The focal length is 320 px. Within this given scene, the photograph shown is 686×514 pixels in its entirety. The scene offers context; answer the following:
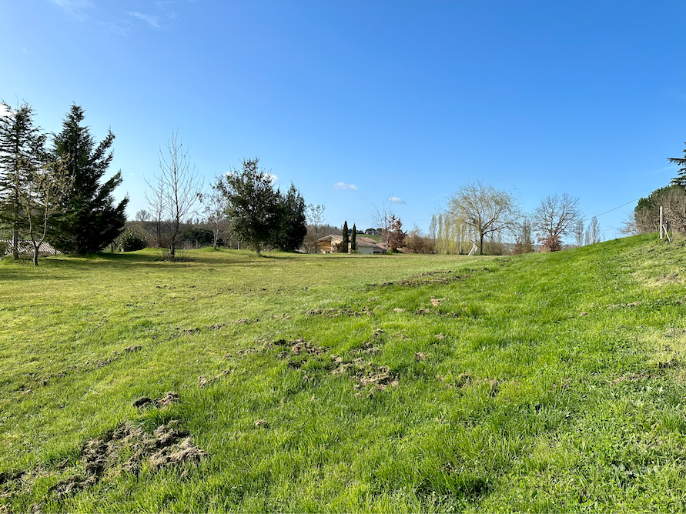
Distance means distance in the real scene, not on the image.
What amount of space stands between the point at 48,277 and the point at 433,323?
15824 mm

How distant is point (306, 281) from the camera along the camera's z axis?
41.8 ft

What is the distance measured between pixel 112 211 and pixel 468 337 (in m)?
26.3

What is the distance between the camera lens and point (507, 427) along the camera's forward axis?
235 centimetres

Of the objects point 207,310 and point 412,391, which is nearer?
point 412,391

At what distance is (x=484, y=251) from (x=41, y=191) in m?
43.3

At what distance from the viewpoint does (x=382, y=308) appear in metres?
6.64

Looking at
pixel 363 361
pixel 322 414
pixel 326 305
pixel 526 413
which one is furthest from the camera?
pixel 326 305

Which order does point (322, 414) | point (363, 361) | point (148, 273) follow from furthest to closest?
1. point (148, 273)
2. point (363, 361)
3. point (322, 414)

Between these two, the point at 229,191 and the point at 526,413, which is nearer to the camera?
the point at 526,413

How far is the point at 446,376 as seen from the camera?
3352 mm

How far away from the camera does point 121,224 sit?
23.2 m

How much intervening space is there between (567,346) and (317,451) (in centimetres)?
295

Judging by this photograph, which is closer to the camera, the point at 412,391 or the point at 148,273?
the point at 412,391

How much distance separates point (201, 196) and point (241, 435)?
2790 cm

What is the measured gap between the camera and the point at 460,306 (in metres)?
6.10

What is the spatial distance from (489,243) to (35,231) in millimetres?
45064

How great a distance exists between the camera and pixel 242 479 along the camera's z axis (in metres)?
2.18

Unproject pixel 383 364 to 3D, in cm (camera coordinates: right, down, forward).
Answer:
(49, 130, 382)

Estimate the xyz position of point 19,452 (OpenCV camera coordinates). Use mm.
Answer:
(-2840, 1714, 2771)

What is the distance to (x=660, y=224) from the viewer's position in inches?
372

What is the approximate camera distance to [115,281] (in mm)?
12430

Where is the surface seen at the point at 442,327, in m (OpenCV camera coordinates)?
(1.54, 1.09, 4.88)
